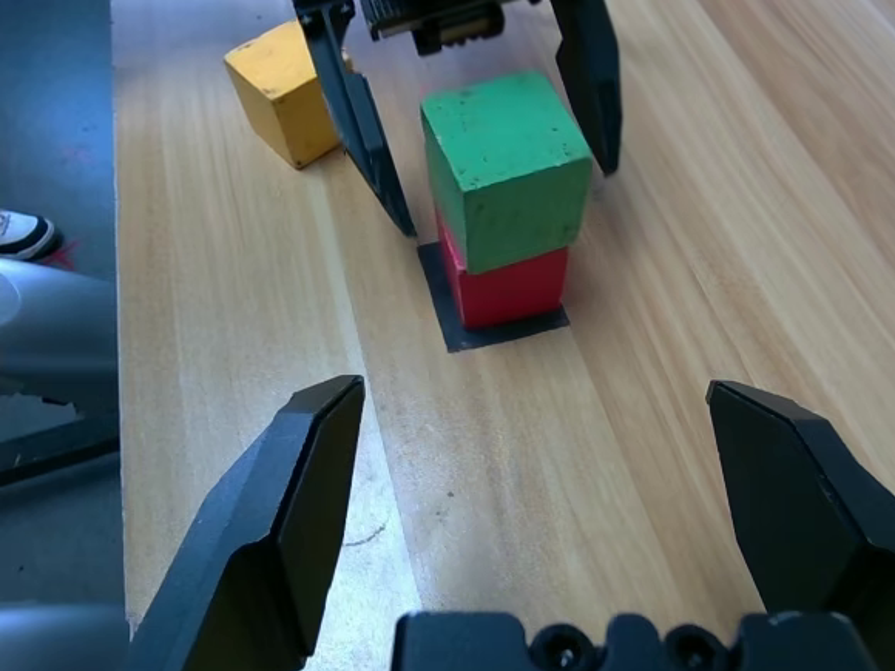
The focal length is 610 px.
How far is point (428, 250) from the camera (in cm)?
25.4
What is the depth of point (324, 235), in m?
0.258
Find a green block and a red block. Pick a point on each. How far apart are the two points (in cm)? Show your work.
Green block: pixel (509, 158), depth: about 17.0 cm
Red block: pixel (522, 289), depth: about 22.0 cm
Offset across the image: about 3.1 cm
Depth offset = 22.0 - 17.0 = 5.0 cm
Distance = sqrt(offset across the image^2 + depth offset^2) = sqrt(3.1^2 + 5.0^2) = 5.9 cm
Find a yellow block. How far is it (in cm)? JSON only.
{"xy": [272, 73], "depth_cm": 24.9}
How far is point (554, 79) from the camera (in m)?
0.301
